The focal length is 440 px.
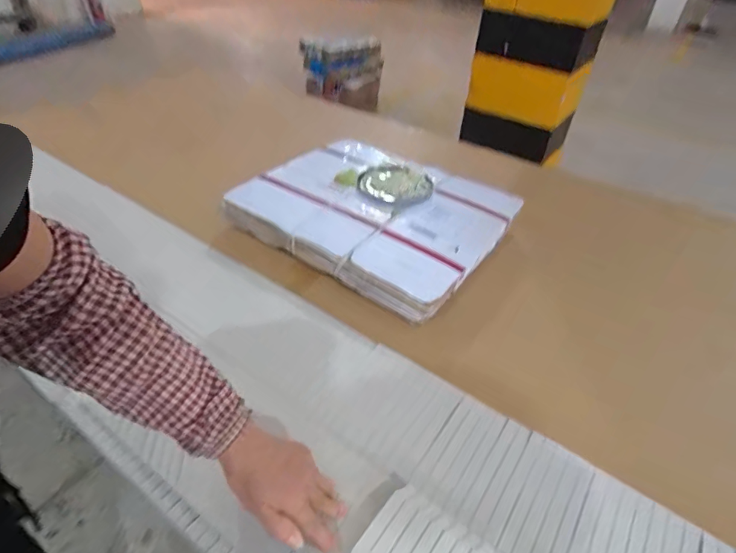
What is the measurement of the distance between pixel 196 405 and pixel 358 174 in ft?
2.257

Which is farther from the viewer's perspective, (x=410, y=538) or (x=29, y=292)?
(x=410, y=538)

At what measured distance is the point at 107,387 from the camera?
0.399 m

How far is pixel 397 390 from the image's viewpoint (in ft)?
2.171

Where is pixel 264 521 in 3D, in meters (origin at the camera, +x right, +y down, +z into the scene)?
(-0.100, 0.237, 0.429)

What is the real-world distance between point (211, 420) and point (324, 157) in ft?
2.497

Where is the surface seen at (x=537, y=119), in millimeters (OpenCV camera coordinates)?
(714, -658, 1859)

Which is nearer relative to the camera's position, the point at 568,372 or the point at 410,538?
the point at 410,538

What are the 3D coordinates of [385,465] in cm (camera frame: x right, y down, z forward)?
(2.3, 24.5, 57.2)

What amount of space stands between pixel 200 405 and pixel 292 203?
0.568 m

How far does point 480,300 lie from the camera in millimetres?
1104

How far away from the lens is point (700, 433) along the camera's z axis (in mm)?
948

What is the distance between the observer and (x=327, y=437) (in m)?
0.584

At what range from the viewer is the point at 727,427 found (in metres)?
0.918

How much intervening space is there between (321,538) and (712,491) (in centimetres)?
94.2

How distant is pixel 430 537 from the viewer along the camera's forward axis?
47.5 cm

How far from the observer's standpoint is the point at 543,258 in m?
1.016

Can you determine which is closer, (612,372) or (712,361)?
(712,361)

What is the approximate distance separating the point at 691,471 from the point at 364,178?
3.156 feet

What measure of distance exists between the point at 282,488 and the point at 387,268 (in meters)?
0.455

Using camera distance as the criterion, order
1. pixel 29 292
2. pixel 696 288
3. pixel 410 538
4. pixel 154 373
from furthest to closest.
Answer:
1. pixel 696 288
2. pixel 410 538
3. pixel 154 373
4. pixel 29 292

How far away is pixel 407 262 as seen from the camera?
80.5 cm

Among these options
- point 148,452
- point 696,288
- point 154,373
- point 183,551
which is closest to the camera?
point 154,373
